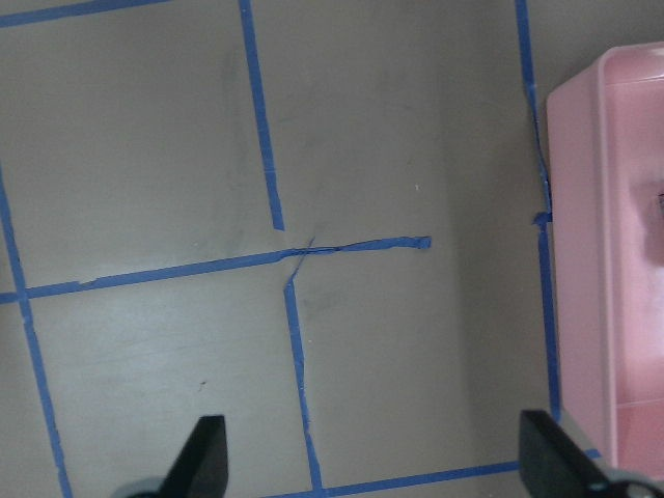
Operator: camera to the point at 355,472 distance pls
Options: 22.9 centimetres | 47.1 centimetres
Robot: 47.1 centimetres
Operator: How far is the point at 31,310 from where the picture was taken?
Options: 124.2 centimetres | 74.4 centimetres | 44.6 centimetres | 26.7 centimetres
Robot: 44.6 centimetres
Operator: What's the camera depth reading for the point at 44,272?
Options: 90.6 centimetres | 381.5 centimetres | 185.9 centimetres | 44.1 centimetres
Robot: 44.1 centimetres
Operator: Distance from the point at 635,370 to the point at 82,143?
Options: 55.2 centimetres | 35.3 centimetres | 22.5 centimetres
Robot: 55.2 centimetres
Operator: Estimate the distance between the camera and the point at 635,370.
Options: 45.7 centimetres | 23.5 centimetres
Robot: 45.7 centimetres
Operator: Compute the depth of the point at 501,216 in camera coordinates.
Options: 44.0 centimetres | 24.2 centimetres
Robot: 44.0 centimetres
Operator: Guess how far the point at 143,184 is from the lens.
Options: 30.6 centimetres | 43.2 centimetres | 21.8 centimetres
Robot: 43.2 centimetres
